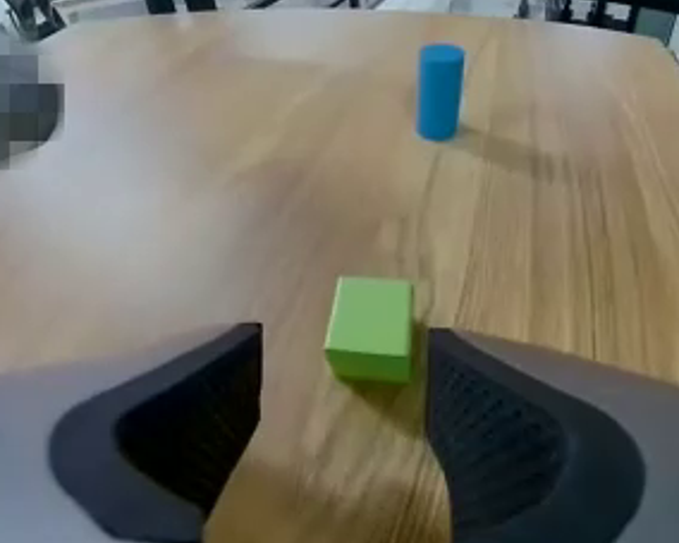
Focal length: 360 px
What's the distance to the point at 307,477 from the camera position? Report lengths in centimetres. 13.3 centimetres
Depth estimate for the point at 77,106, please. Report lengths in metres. 0.334 metres
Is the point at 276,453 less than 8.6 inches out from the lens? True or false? true
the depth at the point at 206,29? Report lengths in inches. 17.0 inches
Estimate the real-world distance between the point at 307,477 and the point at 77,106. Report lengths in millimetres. 436 millimetres
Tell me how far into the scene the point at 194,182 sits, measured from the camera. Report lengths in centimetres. 23.2 centimetres
